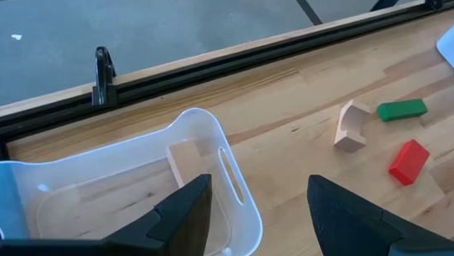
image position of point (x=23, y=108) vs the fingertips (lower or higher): higher
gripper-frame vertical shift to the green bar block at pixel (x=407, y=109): down: 3.6 cm
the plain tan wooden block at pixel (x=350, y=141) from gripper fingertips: 27.5 cm
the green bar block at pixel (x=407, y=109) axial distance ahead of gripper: 29.9 cm
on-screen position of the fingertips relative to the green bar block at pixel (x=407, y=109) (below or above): below
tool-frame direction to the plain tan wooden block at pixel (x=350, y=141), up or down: down
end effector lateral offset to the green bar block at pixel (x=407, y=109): right: 24.0 cm
